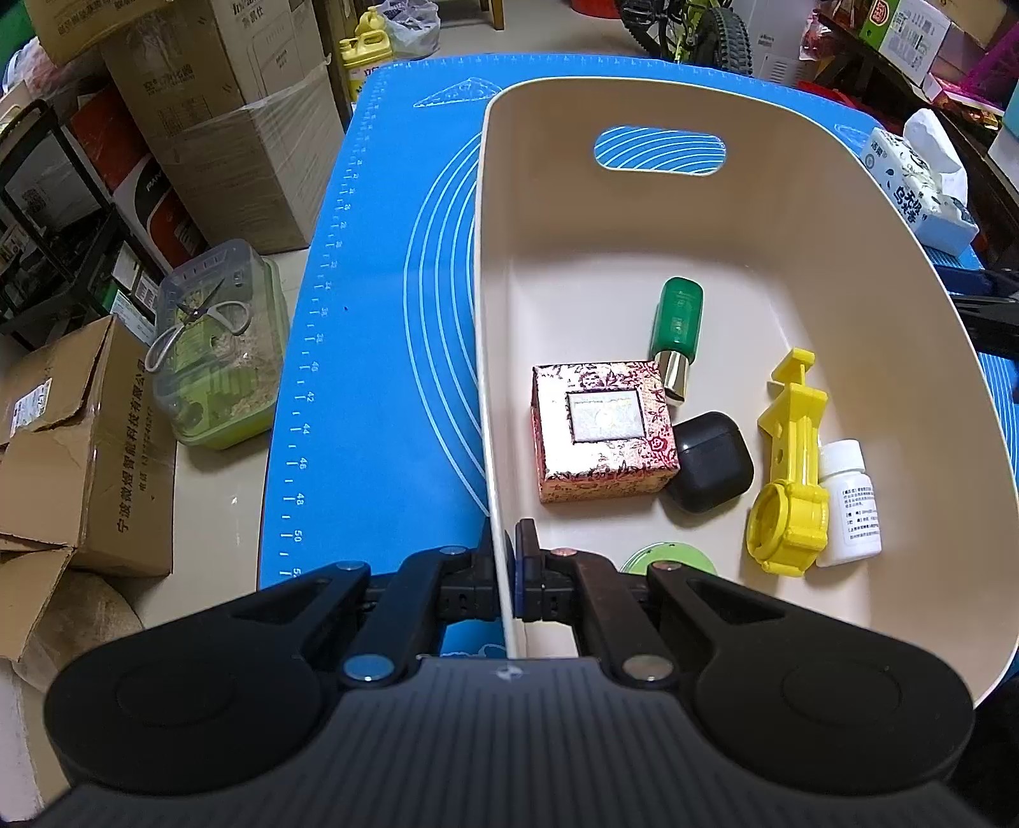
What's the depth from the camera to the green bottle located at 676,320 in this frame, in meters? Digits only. 0.243
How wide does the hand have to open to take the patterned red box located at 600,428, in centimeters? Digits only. 6.0
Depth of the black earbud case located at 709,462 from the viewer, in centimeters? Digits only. 20.7
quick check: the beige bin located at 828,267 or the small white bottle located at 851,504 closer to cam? small white bottle
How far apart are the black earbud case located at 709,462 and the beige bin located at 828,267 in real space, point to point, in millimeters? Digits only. 144
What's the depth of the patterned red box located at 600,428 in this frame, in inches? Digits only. 7.9
